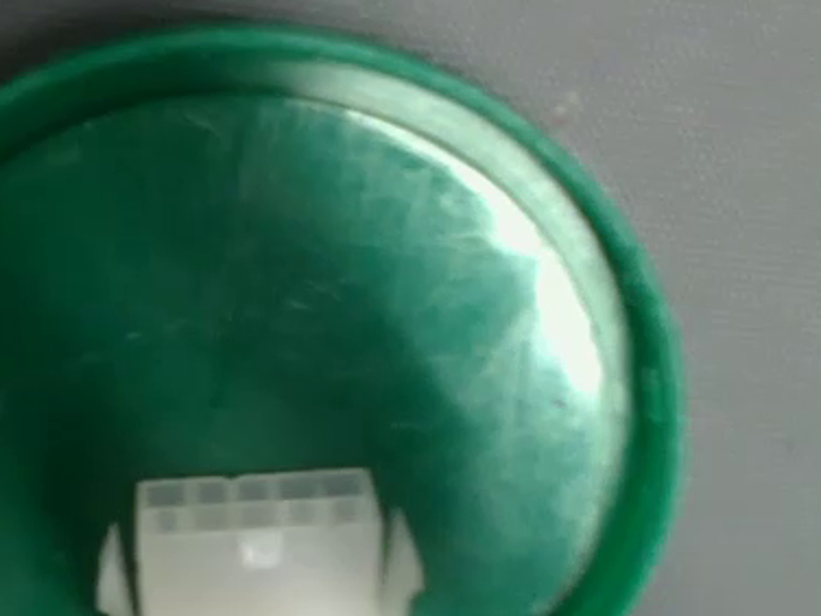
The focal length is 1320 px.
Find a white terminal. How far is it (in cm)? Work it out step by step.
Pixel: (256, 608)
Endpoints: (106, 614), (414, 596)
Span in the image = √((414 − 106)² + (614 − 596)²) = 309 px
Physical span ≈ 3.0 cm
Depth = focal length × physical span / span in the image = 1320 × 3.0 / 309 = 12.8 cm
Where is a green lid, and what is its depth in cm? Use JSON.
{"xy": [223, 182], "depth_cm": 12.2}
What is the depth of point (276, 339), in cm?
12.9
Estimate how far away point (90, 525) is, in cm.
13.8
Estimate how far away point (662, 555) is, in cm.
14.7
